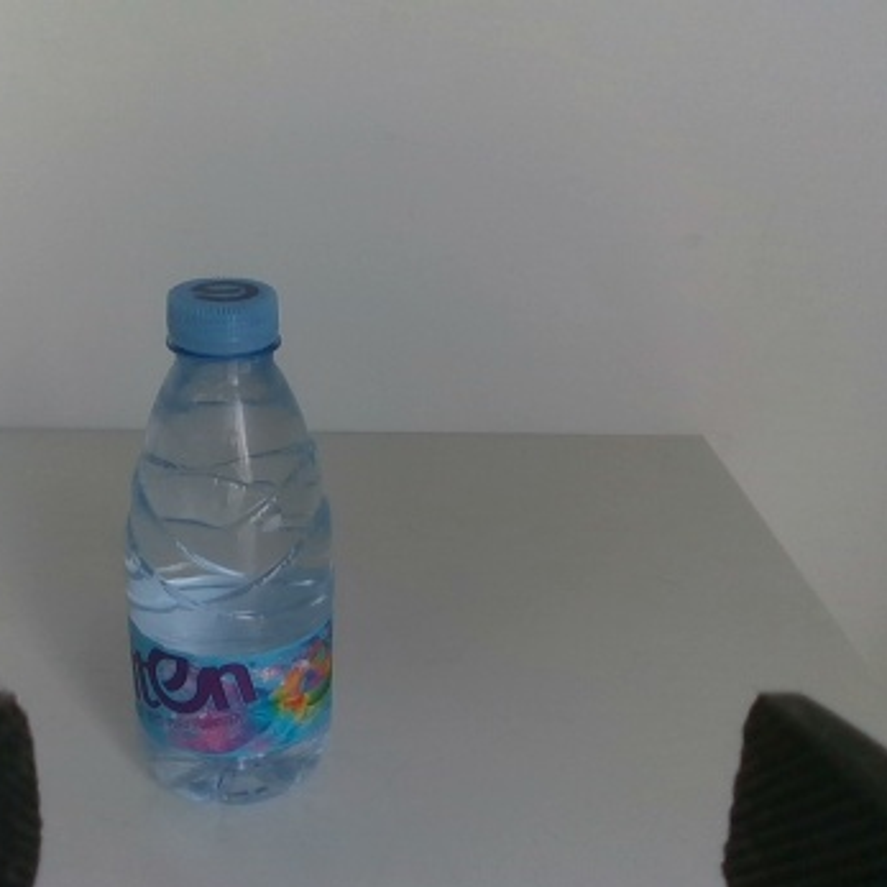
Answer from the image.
please estimate depth for the blue cap
Answer in mm.
320mm
Should the end effector go left or right so it's aligned with the blue cap?
left
